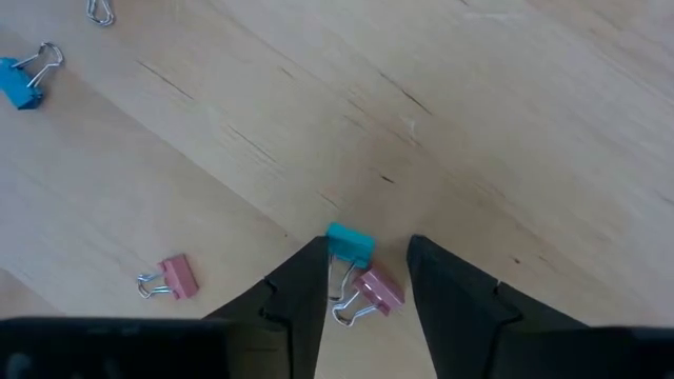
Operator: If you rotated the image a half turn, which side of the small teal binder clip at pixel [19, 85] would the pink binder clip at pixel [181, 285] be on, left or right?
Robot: Left
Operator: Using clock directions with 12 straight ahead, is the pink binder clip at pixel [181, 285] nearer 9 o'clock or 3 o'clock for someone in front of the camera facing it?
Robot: 3 o'clock
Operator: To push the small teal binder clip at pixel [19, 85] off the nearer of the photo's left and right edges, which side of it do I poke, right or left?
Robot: Right
